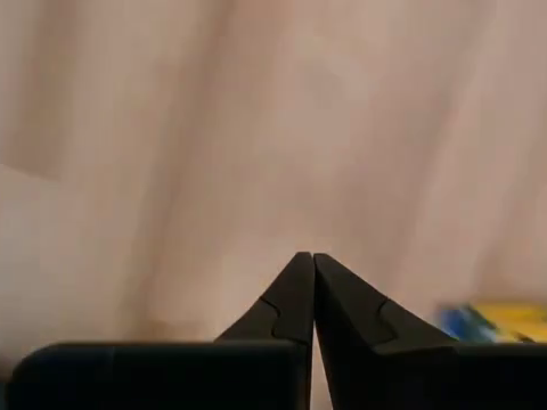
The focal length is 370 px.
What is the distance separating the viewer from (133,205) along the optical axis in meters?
0.207

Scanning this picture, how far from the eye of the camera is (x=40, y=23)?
198 mm

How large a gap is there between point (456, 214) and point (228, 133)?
13.5 centimetres

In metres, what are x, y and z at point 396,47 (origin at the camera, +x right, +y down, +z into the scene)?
(0.066, -0.085, 0.197)

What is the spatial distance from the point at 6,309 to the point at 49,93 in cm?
12.6

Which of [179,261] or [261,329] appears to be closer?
[261,329]

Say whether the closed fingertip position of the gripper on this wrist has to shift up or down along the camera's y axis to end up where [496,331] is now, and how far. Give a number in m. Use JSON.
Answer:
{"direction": "down", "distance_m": 0.047}

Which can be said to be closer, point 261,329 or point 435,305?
point 261,329

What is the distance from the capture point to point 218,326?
0.700 ft

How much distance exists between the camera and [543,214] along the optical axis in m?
0.205

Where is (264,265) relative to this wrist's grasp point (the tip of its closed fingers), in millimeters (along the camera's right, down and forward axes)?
(-17, 14, 100)

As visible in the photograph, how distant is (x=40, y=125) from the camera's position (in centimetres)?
20.3

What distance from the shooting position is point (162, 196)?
20.6 centimetres

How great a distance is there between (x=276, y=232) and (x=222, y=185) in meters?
0.040

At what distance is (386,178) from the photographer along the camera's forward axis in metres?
0.204

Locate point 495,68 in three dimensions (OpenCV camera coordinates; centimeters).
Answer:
(12.1, -7.4, 19.8)

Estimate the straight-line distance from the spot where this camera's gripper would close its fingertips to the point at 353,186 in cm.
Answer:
10.5

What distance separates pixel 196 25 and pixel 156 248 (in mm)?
123

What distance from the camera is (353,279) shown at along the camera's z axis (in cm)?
8.5

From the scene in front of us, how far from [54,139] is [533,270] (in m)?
0.281

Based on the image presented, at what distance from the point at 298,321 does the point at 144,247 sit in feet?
0.535

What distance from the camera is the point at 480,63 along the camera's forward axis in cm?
19.7

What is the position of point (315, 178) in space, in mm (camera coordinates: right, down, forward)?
(23, -15, 204)

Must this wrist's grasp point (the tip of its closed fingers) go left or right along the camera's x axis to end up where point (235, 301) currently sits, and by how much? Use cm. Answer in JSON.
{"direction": "left", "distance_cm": 3.4}

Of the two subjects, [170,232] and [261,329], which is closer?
[261,329]
